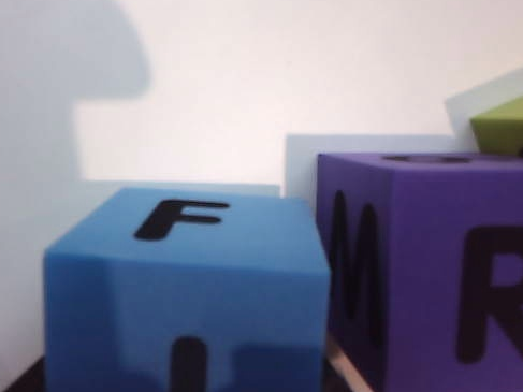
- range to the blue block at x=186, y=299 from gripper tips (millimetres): 20
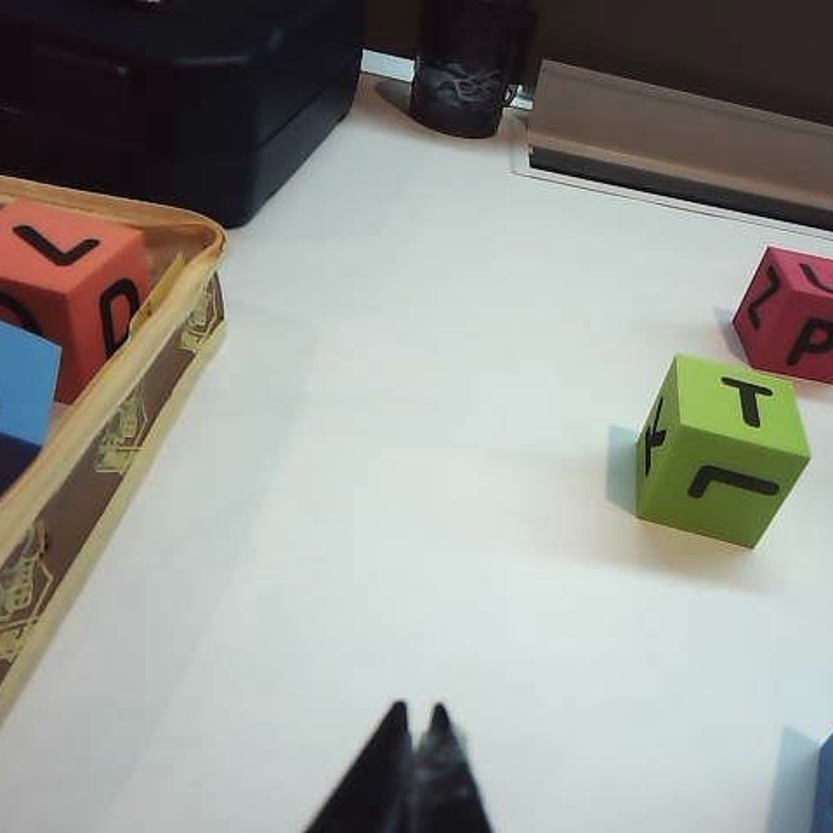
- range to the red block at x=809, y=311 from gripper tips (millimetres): 373
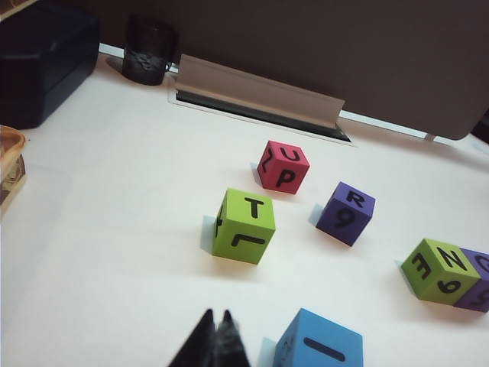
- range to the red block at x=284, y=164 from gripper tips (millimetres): 374
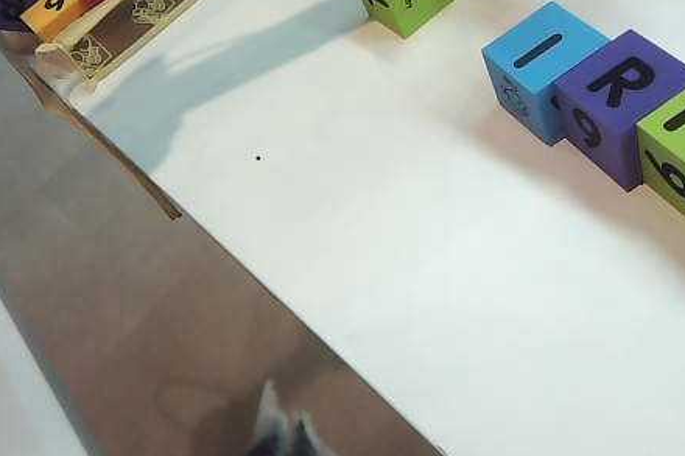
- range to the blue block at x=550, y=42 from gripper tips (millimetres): 331
